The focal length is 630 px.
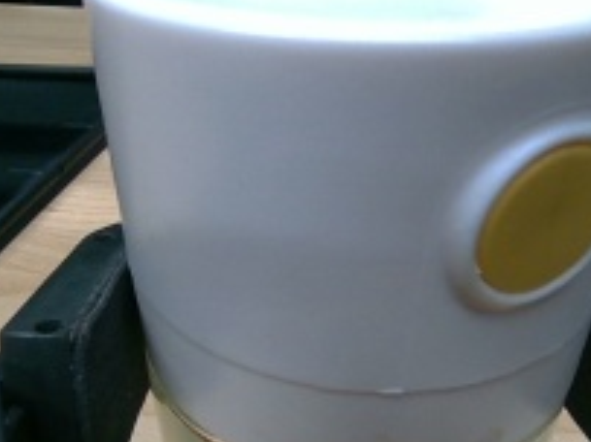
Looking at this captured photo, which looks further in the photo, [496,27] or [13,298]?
[13,298]

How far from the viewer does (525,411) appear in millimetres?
58

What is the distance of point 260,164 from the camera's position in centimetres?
4.2

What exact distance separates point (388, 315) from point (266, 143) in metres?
0.016

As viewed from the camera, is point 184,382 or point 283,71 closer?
point 283,71

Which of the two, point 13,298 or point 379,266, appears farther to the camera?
point 13,298

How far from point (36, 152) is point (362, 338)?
8.62 inches

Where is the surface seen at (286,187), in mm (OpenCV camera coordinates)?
(-1, -2, 42)

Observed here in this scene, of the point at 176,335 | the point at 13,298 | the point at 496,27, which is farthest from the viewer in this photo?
the point at 13,298

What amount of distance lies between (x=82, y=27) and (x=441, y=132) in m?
0.456

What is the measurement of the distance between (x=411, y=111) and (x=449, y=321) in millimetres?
18

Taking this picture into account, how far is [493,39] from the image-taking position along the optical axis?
36 millimetres

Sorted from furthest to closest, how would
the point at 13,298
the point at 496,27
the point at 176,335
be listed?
the point at 13,298 → the point at 176,335 → the point at 496,27

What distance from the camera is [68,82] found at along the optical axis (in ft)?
0.984

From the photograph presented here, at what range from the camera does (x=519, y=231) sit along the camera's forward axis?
0.044m

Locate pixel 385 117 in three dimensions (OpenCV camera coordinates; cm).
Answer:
(0.5, -0.6, 3.8)

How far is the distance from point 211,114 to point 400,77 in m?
0.013

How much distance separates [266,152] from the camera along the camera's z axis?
0.041 metres

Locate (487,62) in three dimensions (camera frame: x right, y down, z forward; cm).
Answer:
(1.1, -0.9, 3.7)

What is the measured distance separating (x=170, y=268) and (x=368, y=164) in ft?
0.070

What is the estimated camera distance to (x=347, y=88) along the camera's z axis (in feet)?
0.124

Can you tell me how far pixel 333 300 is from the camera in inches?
1.83

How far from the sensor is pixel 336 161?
1.59 inches
